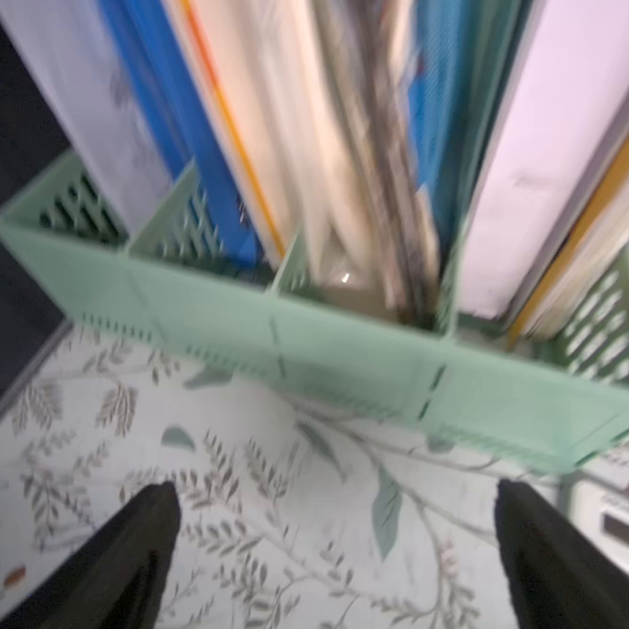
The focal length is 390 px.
**How much left-right adjustment before the fingers are lined up with the mint file organiser at (316, 350)?**
0.7 cm to the left

**Forward distance along the tool axis, fingertips to the mint file organiser at (316, 350)?
Options: 4.9 cm | 9.6 cm**
9.6 cm

